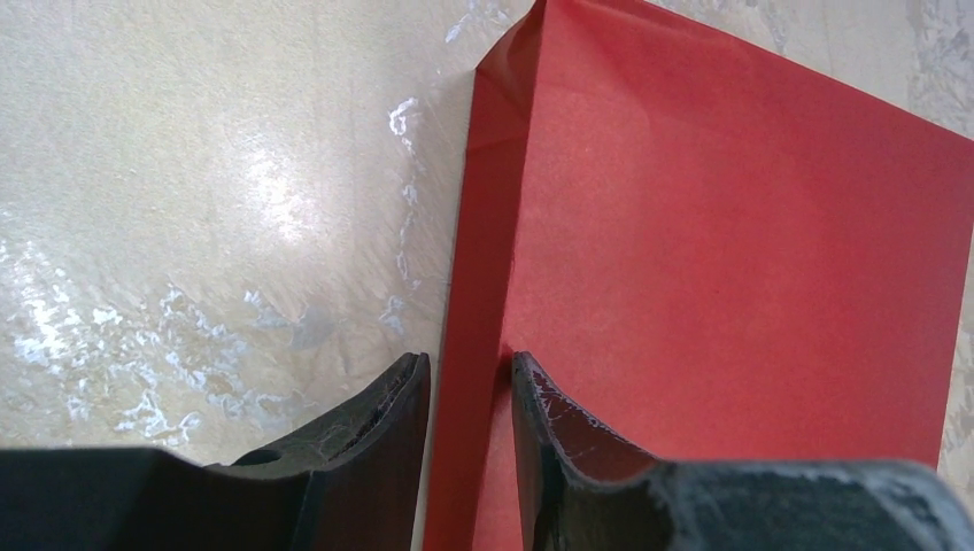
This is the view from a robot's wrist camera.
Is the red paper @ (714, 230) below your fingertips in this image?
no
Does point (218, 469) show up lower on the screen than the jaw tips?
yes
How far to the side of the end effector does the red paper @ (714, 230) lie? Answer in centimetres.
right 9.4
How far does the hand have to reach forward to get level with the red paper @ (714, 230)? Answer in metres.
0.063
